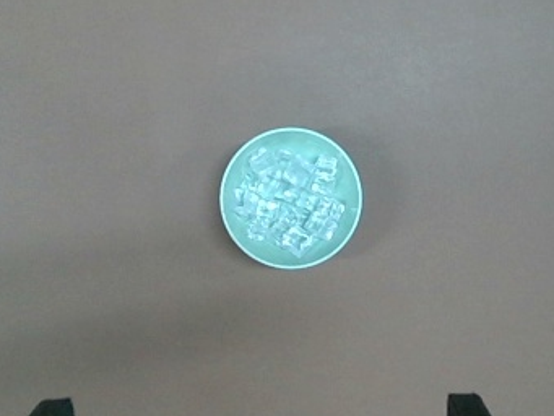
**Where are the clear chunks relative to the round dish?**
The clear chunks are inside the round dish.

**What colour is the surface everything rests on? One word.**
Brown

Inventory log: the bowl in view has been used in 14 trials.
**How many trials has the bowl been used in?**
14 trials

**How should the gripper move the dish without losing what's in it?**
Grip the rim, keep it level.

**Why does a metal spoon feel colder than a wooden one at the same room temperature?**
Metal conducts heat away from your hand faster than wood does.

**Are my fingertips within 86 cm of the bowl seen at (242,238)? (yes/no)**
yes

